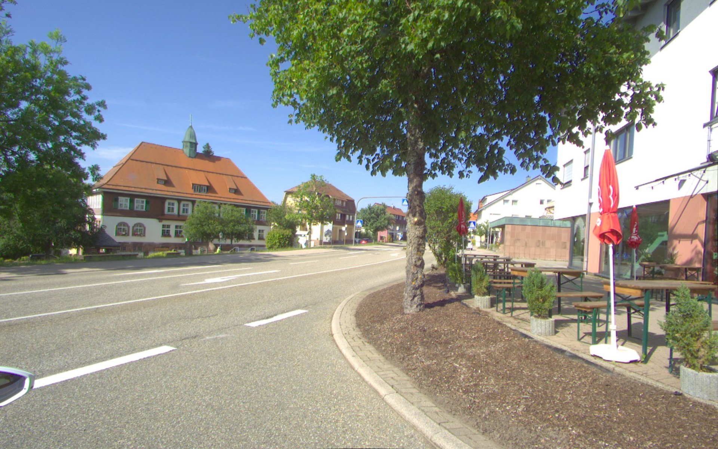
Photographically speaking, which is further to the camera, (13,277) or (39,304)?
(13,277)

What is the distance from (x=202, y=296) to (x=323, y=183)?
26.2m

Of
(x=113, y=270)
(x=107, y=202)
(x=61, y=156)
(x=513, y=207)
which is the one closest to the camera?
(x=113, y=270)

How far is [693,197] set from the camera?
9261mm

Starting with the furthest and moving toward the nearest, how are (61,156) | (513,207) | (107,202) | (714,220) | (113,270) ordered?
(513,207), (107,202), (61,156), (113,270), (714,220)

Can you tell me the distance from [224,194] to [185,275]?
5659 centimetres

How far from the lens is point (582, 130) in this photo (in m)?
6.19

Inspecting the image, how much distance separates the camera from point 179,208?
59609 mm

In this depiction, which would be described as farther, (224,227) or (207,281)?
(224,227)

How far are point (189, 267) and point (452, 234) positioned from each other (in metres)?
11.8

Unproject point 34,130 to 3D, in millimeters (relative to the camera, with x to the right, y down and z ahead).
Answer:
(-11412, -3401, 12902)

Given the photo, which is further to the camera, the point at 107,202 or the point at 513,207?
the point at 513,207

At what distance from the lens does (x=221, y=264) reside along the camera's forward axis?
1702cm

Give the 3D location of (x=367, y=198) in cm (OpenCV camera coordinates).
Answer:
(91, -393, 4492)

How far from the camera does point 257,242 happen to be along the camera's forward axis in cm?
6935

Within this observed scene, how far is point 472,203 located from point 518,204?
50331 mm

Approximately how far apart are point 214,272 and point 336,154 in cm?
757

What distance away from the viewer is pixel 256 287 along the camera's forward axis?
414 inches

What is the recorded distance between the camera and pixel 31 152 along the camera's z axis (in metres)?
14.2

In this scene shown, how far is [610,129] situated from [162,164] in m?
66.6

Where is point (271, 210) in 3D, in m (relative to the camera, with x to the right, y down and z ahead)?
(-15.38, -3.46, 64.26)

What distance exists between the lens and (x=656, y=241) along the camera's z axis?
45.6 meters

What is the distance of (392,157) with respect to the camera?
861 centimetres
